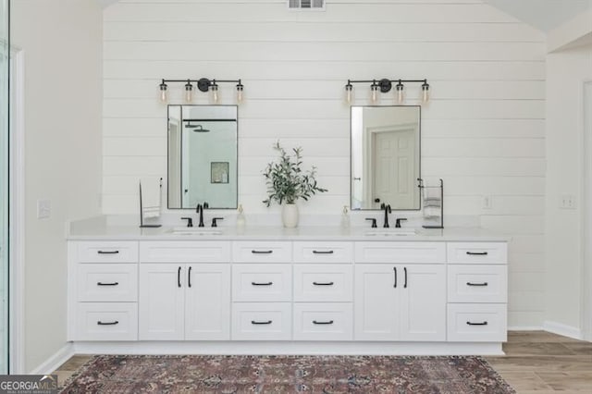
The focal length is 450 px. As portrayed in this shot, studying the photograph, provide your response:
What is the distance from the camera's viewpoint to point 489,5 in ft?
12.6

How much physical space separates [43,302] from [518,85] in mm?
4056

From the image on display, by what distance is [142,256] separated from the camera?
326 cm

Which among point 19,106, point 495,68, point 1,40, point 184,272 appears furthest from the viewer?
point 495,68

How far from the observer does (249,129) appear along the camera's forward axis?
3.88 meters

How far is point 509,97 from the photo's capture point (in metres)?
3.85

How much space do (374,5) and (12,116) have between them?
2.90m

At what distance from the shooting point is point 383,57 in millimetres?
3865

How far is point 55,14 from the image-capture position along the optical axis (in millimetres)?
3104

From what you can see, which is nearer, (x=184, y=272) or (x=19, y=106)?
(x=19, y=106)

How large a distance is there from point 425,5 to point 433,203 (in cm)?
171

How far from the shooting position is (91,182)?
3.65m

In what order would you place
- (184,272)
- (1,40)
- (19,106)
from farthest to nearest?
(184,272) → (19,106) → (1,40)

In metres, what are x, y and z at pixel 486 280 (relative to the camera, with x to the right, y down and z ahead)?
(1.39, 0.61, 3.26)

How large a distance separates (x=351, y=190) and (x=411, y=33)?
1446mm

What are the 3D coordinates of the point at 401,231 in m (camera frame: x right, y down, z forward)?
(0.86, 0.28, 3.63)

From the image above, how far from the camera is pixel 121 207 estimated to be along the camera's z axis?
388 cm

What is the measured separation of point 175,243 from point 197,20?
195cm

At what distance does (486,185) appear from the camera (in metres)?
3.86

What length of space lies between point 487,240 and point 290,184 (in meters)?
1.57

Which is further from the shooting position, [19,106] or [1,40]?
[19,106]

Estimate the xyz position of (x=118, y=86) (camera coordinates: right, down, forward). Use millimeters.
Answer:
(-1530, -955, 3855)

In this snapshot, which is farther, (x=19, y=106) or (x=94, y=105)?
(x=94, y=105)
